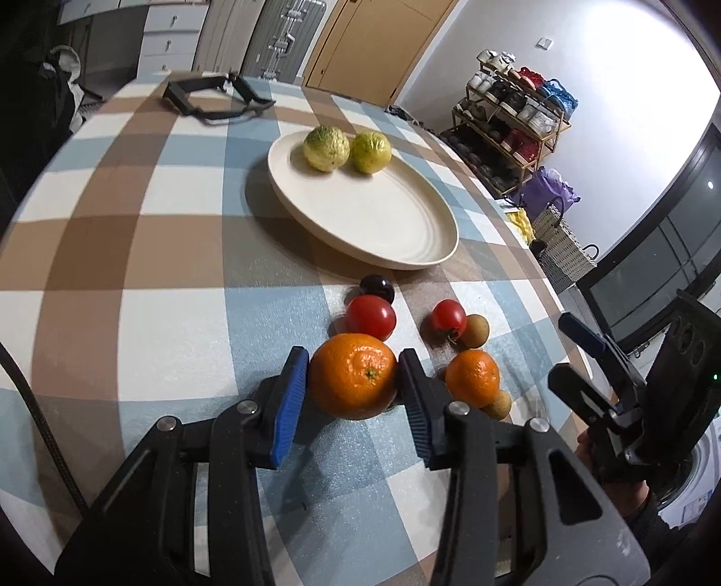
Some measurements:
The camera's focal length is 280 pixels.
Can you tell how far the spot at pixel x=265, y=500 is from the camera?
9.5 cm
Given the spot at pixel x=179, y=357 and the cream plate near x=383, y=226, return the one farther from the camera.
the cream plate near x=383, y=226
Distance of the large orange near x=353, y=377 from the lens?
10.5 cm
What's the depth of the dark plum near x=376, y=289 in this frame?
17.7 cm
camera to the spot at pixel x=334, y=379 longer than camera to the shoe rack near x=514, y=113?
no
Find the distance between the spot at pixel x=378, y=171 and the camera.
31.1 cm
